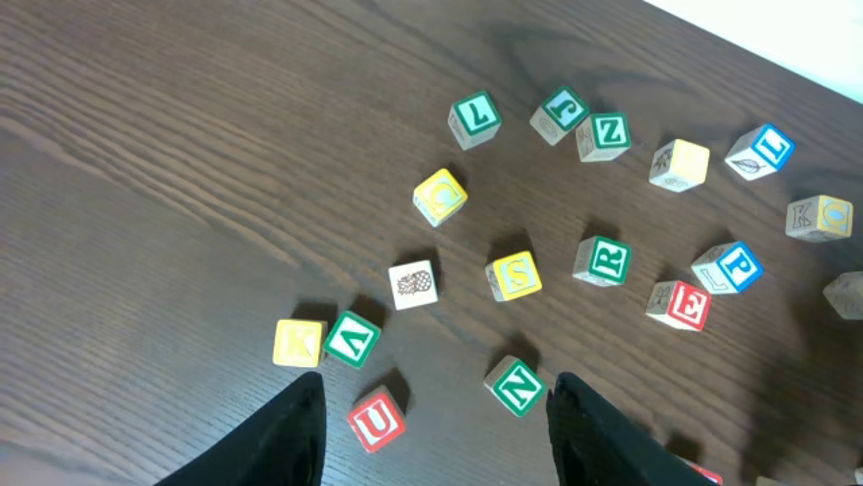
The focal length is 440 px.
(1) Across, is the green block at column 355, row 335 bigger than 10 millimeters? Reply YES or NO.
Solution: YES
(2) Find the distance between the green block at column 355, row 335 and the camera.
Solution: about 0.303 meters
